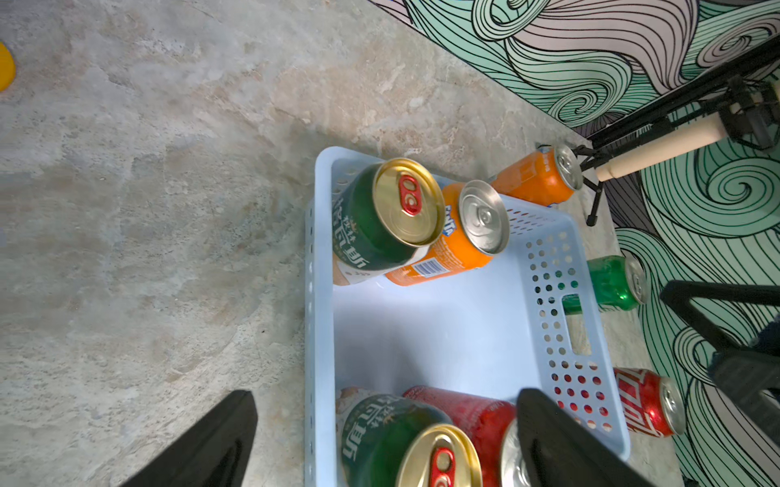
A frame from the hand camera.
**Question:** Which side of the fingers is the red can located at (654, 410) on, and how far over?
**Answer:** 0.288 metres to the right

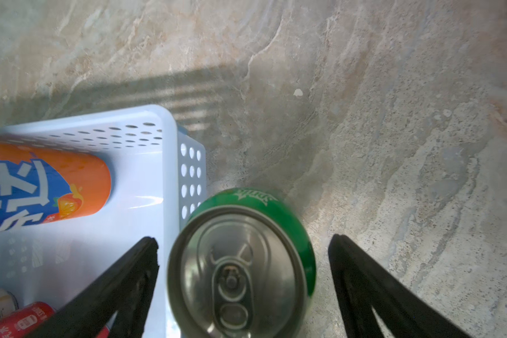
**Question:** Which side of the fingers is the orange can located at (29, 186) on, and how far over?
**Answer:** 0.162 metres to the left

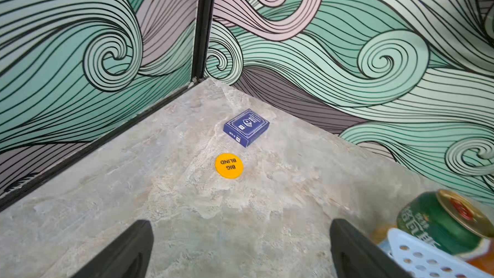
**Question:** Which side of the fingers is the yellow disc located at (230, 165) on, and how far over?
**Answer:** 0.017 metres to the left

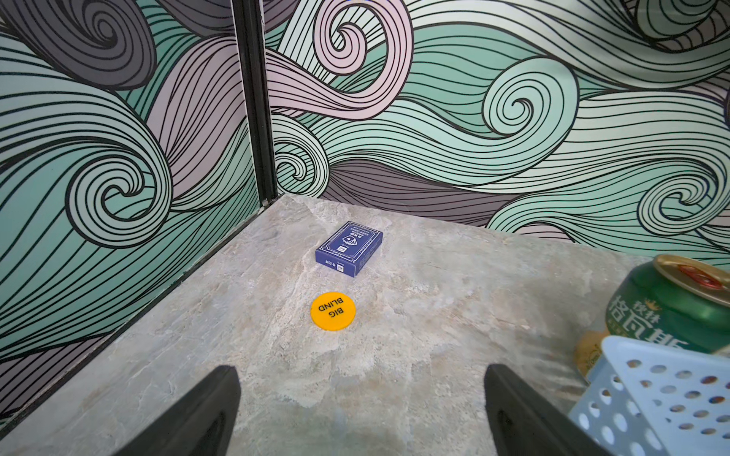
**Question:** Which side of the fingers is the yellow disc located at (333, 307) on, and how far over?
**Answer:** 0.030 metres to the left

